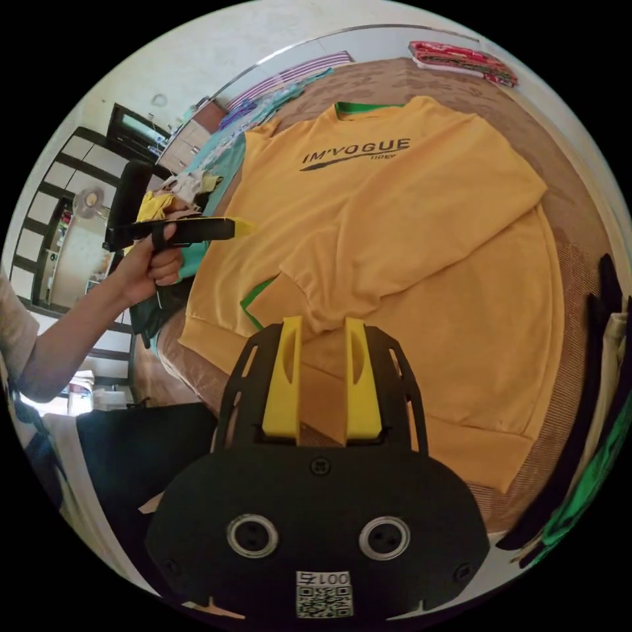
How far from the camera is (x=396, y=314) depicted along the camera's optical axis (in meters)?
0.193

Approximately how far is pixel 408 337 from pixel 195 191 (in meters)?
0.818

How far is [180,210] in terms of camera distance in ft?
1.403

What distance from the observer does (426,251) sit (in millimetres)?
175

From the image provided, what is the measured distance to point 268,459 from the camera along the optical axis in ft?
0.149

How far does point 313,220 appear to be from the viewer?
262 mm

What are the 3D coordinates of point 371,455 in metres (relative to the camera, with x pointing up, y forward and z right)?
(-0.041, 0.047, 0.017)

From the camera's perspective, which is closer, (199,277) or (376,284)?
(376,284)

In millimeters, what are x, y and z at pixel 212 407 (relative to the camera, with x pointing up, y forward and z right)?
(-142, 262, -176)

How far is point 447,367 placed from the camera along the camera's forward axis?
157mm

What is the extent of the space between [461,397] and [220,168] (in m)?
1.012

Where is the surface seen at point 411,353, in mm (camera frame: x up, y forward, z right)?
(-33, 177, 99)

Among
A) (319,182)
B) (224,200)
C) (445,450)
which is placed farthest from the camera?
(224,200)

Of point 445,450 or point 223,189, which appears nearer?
point 445,450

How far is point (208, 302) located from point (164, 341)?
22.0 cm

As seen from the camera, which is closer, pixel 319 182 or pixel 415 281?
pixel 415 281

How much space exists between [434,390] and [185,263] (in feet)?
1.673

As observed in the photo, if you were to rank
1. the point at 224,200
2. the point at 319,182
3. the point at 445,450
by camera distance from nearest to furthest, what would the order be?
the point at 445,450
the point at 319,182
the point at 224,200

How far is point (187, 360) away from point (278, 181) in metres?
0.430

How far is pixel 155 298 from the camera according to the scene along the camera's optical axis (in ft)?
1.183

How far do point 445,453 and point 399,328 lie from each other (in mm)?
146

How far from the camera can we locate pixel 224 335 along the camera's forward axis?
0.301 metres

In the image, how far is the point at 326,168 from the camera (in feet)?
0.923
